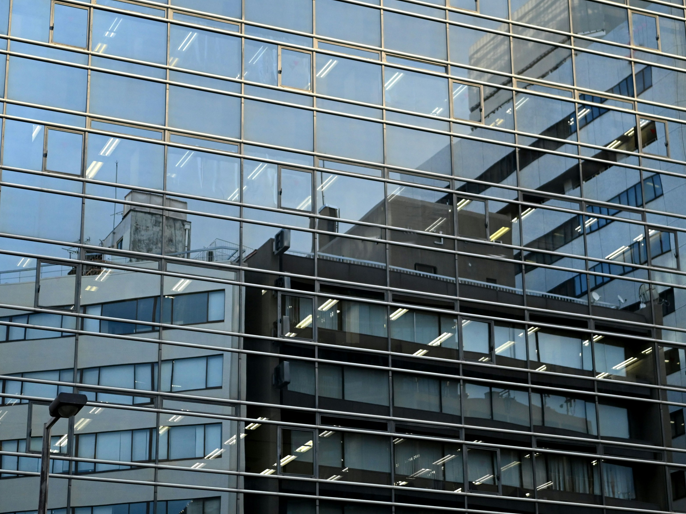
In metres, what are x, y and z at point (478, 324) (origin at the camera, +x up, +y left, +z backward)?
(-1.99, -3.99, -31.01)

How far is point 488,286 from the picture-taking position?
31576mm

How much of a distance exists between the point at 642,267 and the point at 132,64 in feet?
55.3

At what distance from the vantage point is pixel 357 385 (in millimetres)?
28908

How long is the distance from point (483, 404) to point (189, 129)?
11390 mm

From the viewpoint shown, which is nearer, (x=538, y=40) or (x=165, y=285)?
(x=165, y=285)

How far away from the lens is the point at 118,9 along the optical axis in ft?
96.9

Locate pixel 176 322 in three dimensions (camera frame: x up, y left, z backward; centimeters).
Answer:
(-172, 441, -2783)

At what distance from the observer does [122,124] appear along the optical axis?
94.3ft

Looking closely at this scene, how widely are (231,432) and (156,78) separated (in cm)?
1003

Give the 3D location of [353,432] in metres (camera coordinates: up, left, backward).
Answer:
(-4.76, -0.27, -28.50)

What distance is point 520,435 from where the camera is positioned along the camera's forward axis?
30.2 m

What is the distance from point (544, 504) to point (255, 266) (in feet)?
34.7

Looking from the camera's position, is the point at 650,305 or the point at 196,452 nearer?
the point at 196,452

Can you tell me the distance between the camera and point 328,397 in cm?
2852

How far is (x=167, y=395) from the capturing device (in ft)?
88.7

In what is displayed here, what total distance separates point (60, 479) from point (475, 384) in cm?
1172

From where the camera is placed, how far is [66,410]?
17.5 m

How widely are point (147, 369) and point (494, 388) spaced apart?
998 cm

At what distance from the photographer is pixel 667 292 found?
33.7 metres
